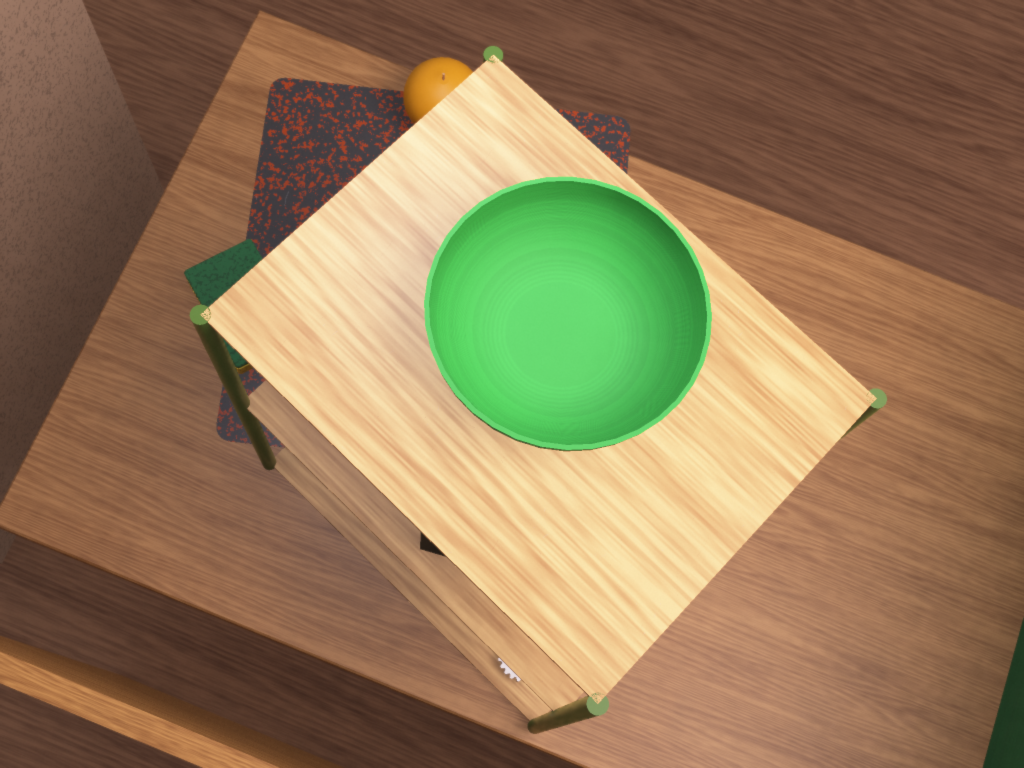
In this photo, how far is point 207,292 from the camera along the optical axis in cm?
124.8

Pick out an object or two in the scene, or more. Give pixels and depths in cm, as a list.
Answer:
- bowl (567, 313): 84.4 cm

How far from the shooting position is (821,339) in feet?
4.290

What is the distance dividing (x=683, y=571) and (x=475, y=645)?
429 millimetres

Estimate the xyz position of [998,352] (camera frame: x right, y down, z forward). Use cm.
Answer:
(48.5, -3.1, 131.7)

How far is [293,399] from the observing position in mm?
819

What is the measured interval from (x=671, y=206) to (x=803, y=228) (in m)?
0.136

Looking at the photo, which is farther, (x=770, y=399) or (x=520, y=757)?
(x=520, y=757)

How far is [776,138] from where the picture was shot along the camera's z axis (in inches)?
89.48

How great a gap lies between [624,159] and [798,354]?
54.2 centimetres

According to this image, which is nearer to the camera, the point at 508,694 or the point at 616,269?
the point at 616,269

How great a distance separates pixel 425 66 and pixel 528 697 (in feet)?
1.994

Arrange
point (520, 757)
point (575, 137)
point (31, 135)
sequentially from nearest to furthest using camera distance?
point (575, 137)
point (31, 135)
point (520, 757)

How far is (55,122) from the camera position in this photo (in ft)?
5.195

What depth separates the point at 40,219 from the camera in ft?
5.405

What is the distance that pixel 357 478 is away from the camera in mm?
1019

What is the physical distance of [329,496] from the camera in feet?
4.011

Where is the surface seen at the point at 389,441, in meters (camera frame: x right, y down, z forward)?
(-0.076, 0.036, 0.816)
